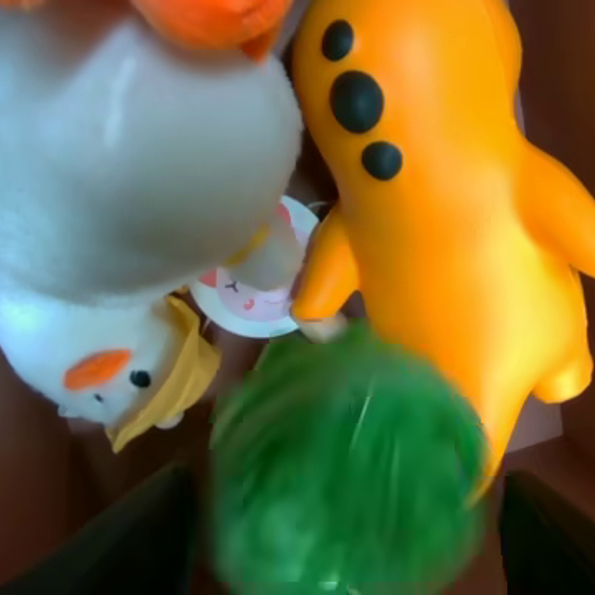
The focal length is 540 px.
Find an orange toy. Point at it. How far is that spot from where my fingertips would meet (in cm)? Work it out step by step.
Where the fingertips would meet: pixel (345, 489), depth ≈ 9.5 cm
Orange toy: pixel (460, 233), depth ≈ 13.6 cm
Ahead = object depth - fingertip depth = 13.6 - 9.5 = 4.1 cm
Right of the fingertips ≈ 2.9 cm
Down from the fingertips ≈ -5.0 cm
Straight-line distance = √(ahead² + right² + down²) = √(4.1² + 2.9² + (-5.0)²) = 7.1 cm
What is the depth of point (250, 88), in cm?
11.0
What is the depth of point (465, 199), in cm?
13.2
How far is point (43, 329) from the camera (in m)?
0.137
